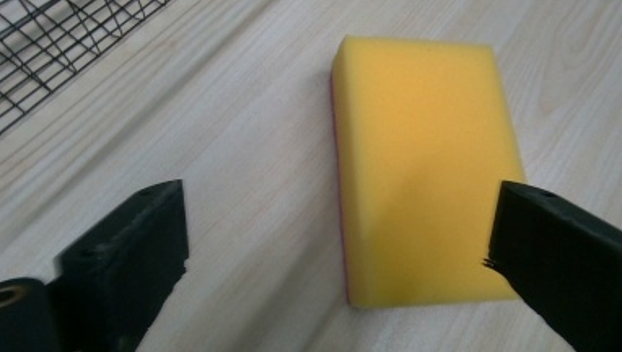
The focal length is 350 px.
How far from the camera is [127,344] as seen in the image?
0.06m

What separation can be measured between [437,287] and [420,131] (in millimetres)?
59

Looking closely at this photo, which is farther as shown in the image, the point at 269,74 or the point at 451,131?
the point at 269,74

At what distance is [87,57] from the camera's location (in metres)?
0.16

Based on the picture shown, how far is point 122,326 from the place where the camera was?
0.06 m

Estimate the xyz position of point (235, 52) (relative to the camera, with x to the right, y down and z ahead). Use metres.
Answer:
(-0.037, -0.060, 0.171)

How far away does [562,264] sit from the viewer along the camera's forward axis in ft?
0.24

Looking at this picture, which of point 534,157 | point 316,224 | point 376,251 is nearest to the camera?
point 376,251

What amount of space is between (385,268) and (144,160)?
108 mm

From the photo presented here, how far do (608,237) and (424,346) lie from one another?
3.97 inches

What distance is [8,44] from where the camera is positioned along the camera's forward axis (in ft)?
0.51

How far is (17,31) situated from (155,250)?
6.00 inches

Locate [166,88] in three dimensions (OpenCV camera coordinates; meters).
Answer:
(-0.066, -0.040, 0.161)

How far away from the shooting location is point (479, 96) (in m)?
0.15

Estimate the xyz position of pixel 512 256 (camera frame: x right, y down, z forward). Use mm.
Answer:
(50, 20, 88)

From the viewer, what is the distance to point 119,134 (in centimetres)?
15.1

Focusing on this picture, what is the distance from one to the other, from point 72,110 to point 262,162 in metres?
0.09

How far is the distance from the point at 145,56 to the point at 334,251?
0.409 ft

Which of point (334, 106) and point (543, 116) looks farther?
point (543, 116)

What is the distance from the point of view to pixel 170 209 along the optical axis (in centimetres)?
8.2

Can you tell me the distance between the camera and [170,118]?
15.7 centimetres

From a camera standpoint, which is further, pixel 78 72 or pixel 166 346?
pixel 78 72

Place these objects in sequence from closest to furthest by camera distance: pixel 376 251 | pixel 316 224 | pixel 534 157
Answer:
pixel 376 251, pixel 316 224, pixel 534 157
